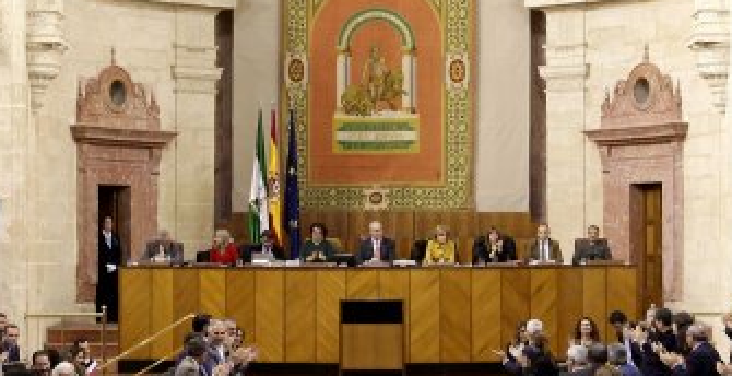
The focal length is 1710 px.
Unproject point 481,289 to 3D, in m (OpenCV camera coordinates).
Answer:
(1.24, 1.09, 18.29)

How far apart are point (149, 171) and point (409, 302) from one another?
4.36 meters

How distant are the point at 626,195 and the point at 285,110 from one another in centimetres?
478

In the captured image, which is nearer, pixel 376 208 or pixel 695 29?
pixel 695 29

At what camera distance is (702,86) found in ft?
63.1

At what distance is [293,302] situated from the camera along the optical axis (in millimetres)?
18203

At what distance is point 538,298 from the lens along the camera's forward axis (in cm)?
1830

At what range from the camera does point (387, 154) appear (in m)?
22.7

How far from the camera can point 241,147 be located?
22.3 metres

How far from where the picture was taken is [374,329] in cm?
1762

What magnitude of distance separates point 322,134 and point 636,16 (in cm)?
460

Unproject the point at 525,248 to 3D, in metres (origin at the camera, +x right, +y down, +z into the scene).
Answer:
(2.02, 0.76, 21.61)

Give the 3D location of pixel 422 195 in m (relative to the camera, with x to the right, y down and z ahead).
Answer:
(0.75, 0.10, 22.55)

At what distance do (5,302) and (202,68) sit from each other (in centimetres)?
489

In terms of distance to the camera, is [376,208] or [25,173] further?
[376,208]

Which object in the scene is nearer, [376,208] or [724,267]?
[724,267]

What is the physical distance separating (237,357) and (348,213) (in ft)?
25.7

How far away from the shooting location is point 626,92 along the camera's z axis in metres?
20.7

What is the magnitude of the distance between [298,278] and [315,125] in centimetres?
487

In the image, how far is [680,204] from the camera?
19600mm

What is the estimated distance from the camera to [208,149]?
21614mm
